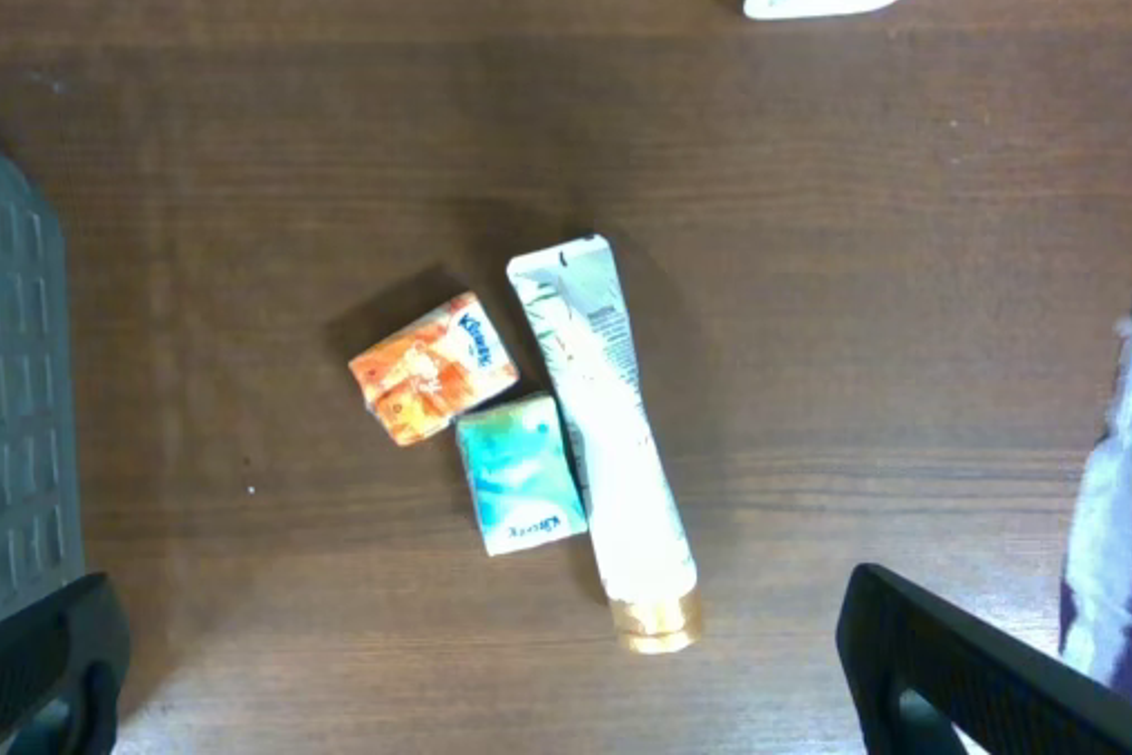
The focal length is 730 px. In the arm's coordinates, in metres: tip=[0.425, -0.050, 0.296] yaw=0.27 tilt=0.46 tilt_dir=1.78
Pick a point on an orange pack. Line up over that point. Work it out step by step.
Orange pack: pixel (438, 365)
Going straight down, the gripper lands at: (468, 421)
Error right in the image: about -0.016 m
Error up in the image: about 0.028 m
Image right, in the arm's axes = (cos(yaw), sin(yaw)) = (cos(0.27), sin(0.27)) = (0.964, 0.267)
Image up, in the arm's axes = (-sin(yaw), cos(yaw)) = (-0.267, 0.964)
Move = error right * image right + error up * image up = -0.016 * (0.964, 0.267) + 0.028 * (-0.267, 0.964) = (-0.023, 0.023) m
New position = tip + move = (0.425, -0.050) + (-0.023, 0.023) = (0.402, -0.027) m
Length of the move = sqrt((-0.023)^2 + 0.023^2) = 0.033 m
Lined up already (within 0.02 m)? 0.033 >= 0.02, so no
